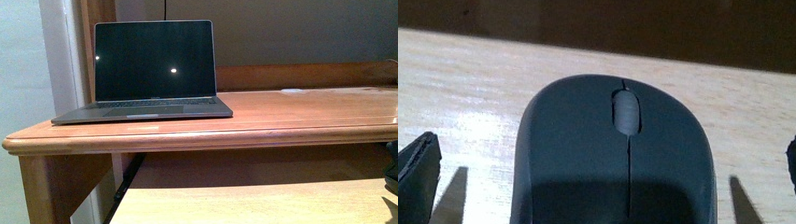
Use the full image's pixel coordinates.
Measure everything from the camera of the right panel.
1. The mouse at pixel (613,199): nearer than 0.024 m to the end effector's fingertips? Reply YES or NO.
YES
